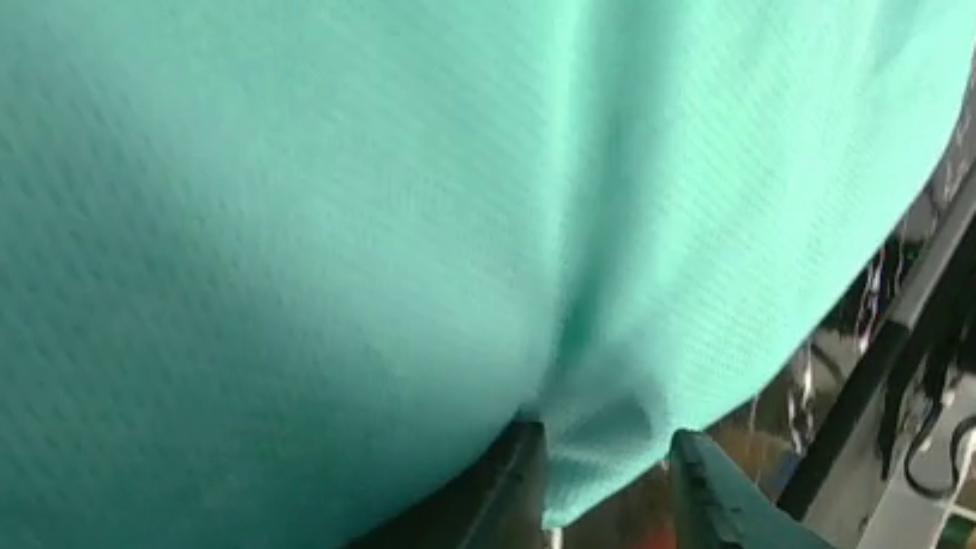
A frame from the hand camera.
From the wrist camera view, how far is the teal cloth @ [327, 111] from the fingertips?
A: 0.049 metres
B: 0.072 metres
B
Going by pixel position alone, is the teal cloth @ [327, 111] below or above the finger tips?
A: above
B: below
A
